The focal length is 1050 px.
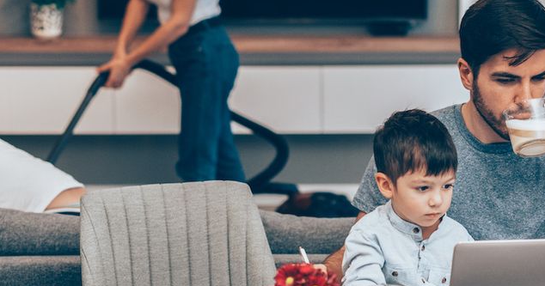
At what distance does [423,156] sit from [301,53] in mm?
3262

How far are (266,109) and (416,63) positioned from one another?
2.40 ft

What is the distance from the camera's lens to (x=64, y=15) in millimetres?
5039

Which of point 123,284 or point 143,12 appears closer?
point 123,284

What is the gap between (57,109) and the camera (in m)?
4.85

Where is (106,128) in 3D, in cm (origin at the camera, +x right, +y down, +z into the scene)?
(-77, -7, 489)

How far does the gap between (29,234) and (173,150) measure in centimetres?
291

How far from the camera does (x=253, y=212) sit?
213 cm

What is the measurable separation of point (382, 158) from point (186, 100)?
2398 millimetres

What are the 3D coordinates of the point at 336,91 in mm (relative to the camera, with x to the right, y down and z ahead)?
(294, -236, 4802)

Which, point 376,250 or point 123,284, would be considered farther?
point 123,284

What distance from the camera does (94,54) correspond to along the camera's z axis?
487 cm

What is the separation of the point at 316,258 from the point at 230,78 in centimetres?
207

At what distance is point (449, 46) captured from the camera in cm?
467

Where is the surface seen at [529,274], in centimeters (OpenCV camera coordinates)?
(35, 18, 140)

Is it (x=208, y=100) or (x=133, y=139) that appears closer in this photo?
(x=208, y=100)

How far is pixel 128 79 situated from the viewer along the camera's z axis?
482 cm

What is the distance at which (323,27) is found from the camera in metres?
5.01

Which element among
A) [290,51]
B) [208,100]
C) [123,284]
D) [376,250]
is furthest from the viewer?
[290,51]

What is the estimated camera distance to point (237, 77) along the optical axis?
484 cm

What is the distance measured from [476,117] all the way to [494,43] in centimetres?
17

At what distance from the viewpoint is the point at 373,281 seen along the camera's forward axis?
1623mm

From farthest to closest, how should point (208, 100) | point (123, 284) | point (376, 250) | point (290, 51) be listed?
point (290, 51), point (208, 100), point (123, 284), point (376, 250)
